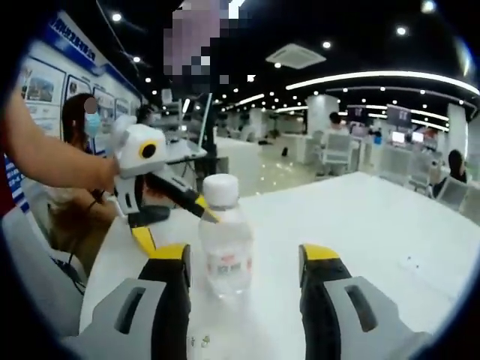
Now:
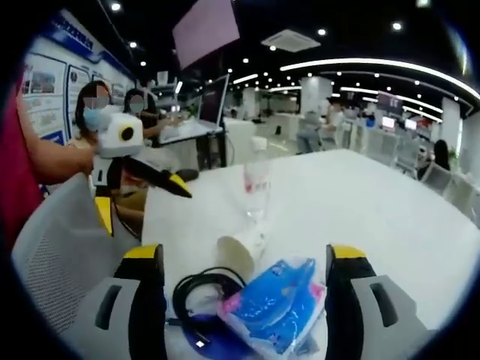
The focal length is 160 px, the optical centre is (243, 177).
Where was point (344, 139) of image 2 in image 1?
[353, 158]
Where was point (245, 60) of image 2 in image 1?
[250, 78]
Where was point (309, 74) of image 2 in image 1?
[315, 93]
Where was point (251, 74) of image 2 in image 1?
[257, 94]
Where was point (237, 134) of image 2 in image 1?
[241, 156]
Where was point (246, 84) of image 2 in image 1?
[252, 104]
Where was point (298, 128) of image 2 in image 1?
[306, 149]
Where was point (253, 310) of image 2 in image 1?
out of view
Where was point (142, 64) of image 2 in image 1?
[147, 80]
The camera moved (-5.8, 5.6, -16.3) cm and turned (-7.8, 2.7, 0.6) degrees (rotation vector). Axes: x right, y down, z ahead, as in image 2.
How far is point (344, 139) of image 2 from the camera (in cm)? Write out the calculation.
Same point in image 1: (353, 158)
Lens distortion: too large to triangulate
Depth by eye ≈ 303.9 cm
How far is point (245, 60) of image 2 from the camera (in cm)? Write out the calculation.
Same point in image 1: (250, 78)
Lens distortion: too large to triangulate
Depth by eye ≈ 404.4 cm
